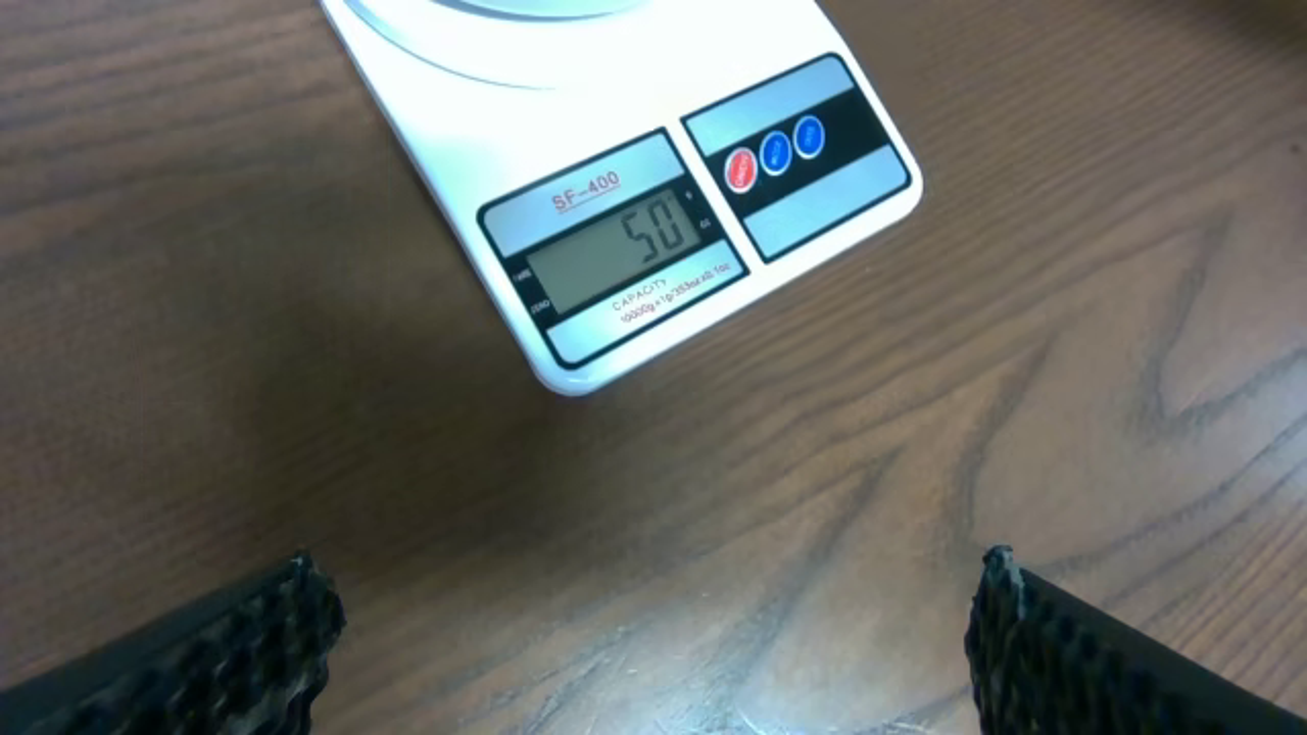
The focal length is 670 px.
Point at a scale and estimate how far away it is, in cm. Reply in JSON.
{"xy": [656, 145], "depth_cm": 21.0}
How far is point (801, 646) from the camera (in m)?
0.194
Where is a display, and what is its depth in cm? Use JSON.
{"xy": [646, 233], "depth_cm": 20.4}
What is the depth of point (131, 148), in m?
0.202
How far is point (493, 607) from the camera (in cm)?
18.4
